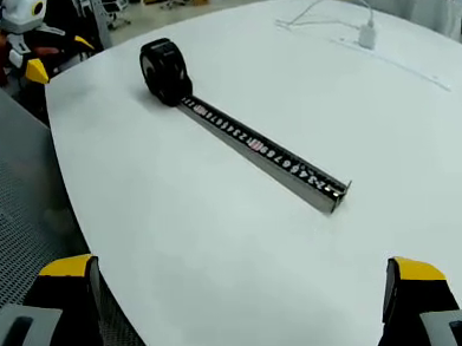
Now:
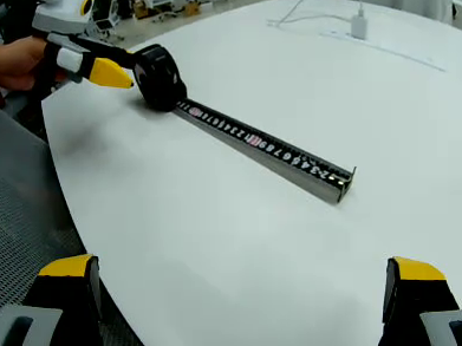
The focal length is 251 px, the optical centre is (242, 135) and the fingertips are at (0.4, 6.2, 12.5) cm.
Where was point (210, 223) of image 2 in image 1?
[208, 223]
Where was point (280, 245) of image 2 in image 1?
[274, 249]
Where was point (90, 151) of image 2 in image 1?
[93, 141]
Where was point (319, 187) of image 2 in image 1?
[315, 196]
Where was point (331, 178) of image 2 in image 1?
[327, 189]
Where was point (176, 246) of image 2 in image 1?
[173, 242]
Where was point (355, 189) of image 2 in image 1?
[348, 202]
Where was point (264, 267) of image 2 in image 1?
[257, 269]
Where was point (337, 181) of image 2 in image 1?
[333, 192]
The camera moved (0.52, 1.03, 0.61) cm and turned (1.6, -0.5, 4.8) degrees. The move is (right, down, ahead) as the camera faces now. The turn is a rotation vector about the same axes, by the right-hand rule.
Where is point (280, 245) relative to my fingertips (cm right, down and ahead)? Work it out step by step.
In image 1: (274, 249)
Lens distortion: too large to triangulate
Depth by eye ≈ 16.5 cm
Right of the camera ≈ 2.7 cm
Down from the camera ≈ 7.8 cm
From the fingertips = (right, down, depth) − fingertips = (2.7, 7.8, 16.5) − (0.4, 6.2, 12.5) = (2.3, 1.6, 4.0) cm
Between the fingers? no
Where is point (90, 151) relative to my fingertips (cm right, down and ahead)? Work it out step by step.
In image 1: (93, 141)
Lens distortion: too large to triangulate
Depth by eye ≈ 27.6 cm
Right of the camera ≈ -19.2 cm
Down from the camera ≈ 2.0 cm
From the fingertips = (right, down, depth) − fingertips = (-19.2, 2.0, 27.6) − (0.4, 6.2, 12.5) = (-19.6, -4.2, 15.1) cm
Between the fingers? no
